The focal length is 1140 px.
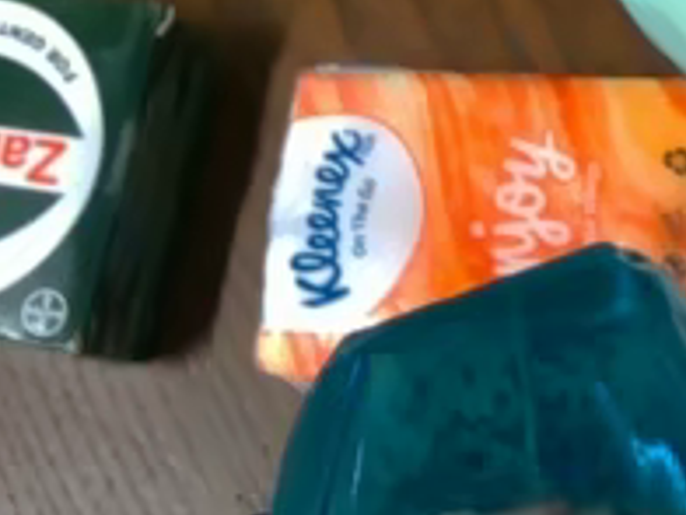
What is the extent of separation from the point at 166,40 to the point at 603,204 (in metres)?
0.08

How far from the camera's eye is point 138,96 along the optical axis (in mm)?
200

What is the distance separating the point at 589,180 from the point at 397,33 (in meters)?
0.06

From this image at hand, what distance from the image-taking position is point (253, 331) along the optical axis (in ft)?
0.69

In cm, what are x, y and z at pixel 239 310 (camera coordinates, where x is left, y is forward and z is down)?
(1.8, 21.3, 0.9)

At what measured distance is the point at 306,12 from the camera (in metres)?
0.22

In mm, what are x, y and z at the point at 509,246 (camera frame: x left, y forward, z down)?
(-26, 174, -2)

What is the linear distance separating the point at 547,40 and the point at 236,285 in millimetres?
73

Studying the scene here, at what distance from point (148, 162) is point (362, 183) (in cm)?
4.2

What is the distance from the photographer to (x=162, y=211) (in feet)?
0.69

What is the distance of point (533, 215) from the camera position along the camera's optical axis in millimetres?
174

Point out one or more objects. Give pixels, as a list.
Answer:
- bottle (523, 411)

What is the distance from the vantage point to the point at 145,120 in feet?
0.66

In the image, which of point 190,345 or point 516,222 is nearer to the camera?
point 516,222

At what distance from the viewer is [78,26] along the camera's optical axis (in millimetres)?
203

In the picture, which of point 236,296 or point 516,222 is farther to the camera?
point 236,296

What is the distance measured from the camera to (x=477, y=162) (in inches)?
7.02
